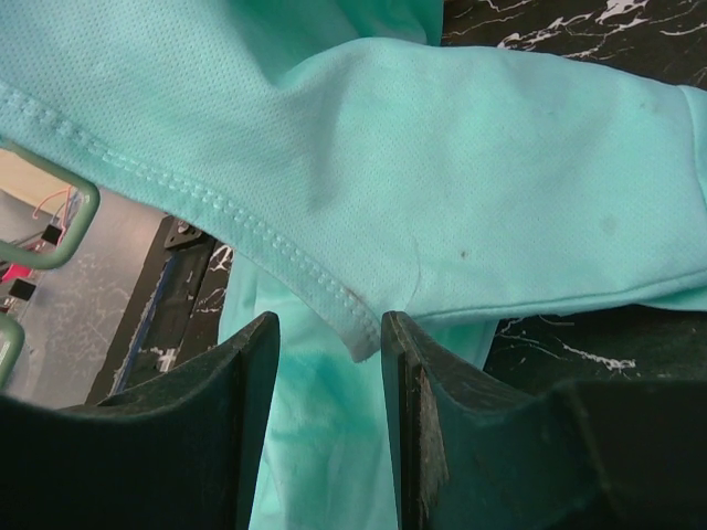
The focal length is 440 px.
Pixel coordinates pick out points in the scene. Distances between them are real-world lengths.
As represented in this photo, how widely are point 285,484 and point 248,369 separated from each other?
11.1 cm

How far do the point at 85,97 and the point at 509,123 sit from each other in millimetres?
165

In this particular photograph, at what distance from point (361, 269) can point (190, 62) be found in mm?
97

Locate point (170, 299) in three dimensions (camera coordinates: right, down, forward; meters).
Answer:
(-0.178, 0.030, 0.420)

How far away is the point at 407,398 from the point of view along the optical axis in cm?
10.7

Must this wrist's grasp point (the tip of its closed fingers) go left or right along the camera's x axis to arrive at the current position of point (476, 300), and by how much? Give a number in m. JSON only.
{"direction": "right", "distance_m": 0.056}

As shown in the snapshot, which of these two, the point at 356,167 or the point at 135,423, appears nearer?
the point at 135,423

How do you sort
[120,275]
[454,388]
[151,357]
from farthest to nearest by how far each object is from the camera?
[120,275], [151,357], [454,388]

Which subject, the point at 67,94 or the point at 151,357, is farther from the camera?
the point at 151,357

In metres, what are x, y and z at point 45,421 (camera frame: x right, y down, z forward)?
(-0.029, 0.014, 0.040)

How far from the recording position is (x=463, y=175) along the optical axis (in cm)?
19.0

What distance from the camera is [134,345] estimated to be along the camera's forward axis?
16.30 inches

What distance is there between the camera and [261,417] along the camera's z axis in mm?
125

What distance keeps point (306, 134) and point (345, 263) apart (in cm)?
5.6

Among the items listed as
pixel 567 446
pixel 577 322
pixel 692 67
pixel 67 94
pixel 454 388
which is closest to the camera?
pixel 567 446

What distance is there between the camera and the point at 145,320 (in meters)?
0.424

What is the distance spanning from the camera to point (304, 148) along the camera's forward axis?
17.7 centimetres

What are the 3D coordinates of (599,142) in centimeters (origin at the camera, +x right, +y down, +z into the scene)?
(10.5, -5.4, 18.4)

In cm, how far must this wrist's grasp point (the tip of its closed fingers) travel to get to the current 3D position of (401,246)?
4.9

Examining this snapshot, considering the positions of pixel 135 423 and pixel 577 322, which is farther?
pixel 577 322

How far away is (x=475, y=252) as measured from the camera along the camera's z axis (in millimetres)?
177

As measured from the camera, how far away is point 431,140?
7.70 inches

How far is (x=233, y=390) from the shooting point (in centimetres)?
9.6

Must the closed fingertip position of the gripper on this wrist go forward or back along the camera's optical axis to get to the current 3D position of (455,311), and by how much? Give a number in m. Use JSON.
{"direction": "forward", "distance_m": 0.020}

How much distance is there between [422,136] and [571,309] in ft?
0.318

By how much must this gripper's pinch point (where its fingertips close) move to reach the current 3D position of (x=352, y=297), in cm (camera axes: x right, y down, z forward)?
(0.8, -0.6, 1.6)

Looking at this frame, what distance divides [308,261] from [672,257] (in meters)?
0.136
